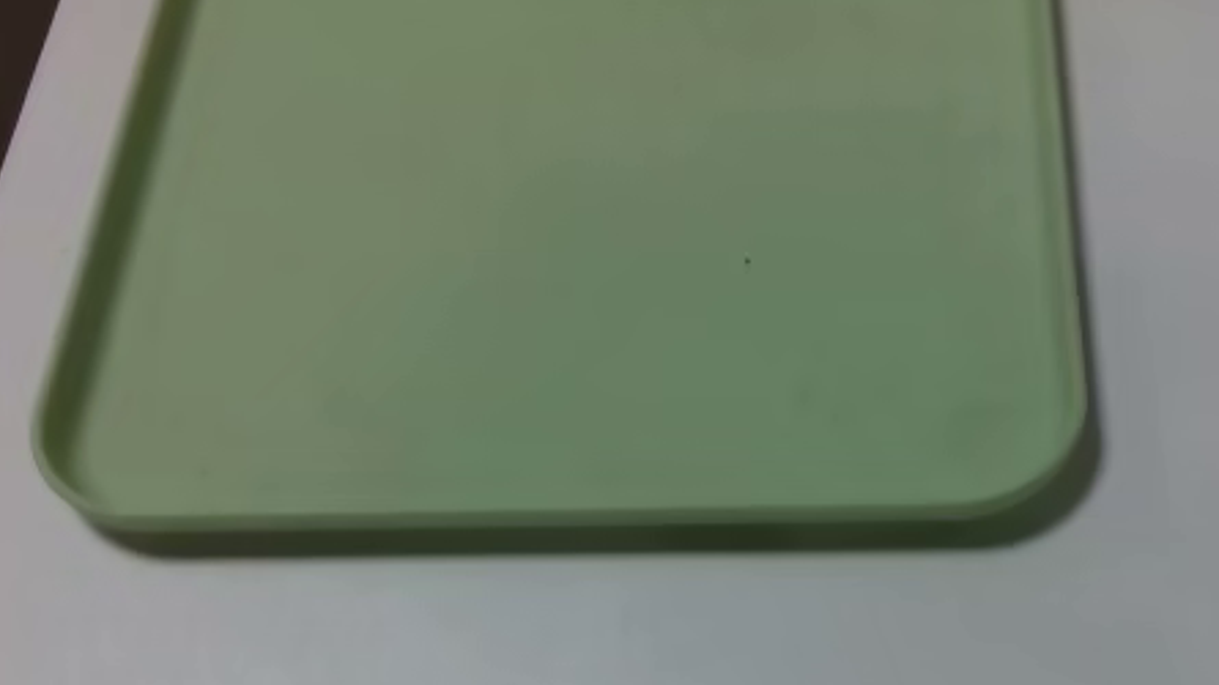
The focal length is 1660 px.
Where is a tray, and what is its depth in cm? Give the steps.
Position in the image: (551, 215)
Endpoints: (99, 219), (1069, 219)
Span in the image = 1069 − 99 = 970 px
True span ≈ 24.3 cm
Depth = focal length × true span / span in the image = 1660 × 24.3 / 970 = 41.6 cm
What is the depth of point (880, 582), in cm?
37.0
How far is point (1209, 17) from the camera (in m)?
0.444
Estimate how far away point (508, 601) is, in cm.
37.3
